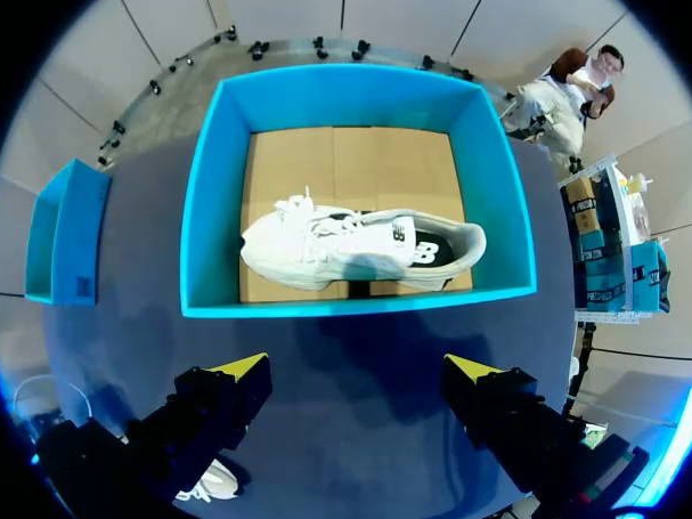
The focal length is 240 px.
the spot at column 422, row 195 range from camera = 35.6 centimetres.
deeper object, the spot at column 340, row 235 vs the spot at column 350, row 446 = The spot at column 350, row 446.
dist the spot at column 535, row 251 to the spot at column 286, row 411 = 52.5 centimetres.
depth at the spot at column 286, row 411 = 30.5 centimetres.
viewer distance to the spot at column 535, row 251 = 36.0 centimetres.
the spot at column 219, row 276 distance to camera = 26.4 centimetres.
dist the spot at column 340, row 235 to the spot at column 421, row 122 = 27.2 centimetres.
